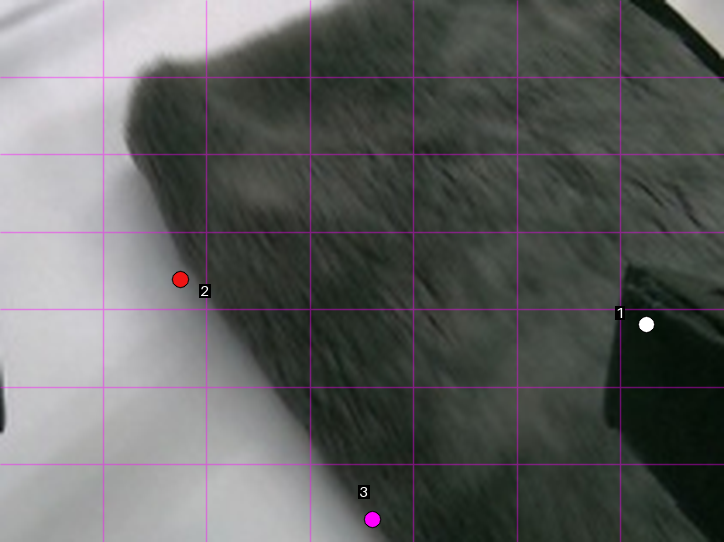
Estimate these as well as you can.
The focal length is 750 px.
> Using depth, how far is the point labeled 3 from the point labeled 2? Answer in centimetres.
6.4 centimetres
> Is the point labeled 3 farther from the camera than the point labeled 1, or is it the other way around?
The point labeled 3
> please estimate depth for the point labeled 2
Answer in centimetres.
16.1 centimetres
